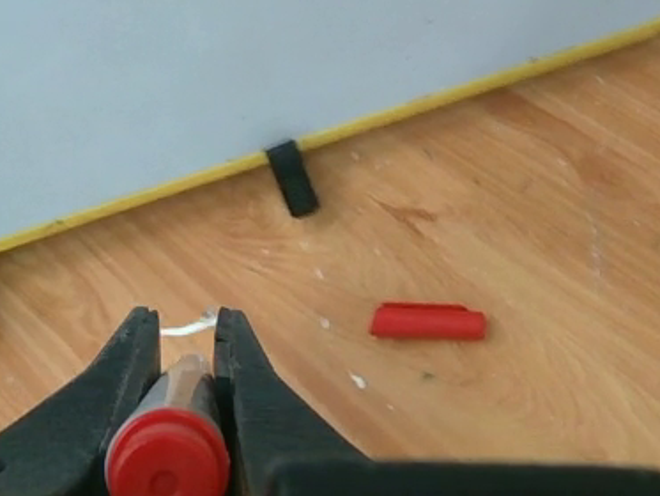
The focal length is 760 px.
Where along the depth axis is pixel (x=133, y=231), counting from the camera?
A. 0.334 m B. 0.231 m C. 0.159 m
A
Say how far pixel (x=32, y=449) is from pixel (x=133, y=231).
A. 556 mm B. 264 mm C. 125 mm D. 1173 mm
B
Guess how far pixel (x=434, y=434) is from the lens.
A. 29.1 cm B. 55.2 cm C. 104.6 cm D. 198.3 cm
A
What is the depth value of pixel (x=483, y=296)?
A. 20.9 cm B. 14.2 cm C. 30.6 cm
C
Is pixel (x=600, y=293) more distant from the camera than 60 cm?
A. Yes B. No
B
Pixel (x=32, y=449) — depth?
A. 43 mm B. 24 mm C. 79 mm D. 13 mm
C
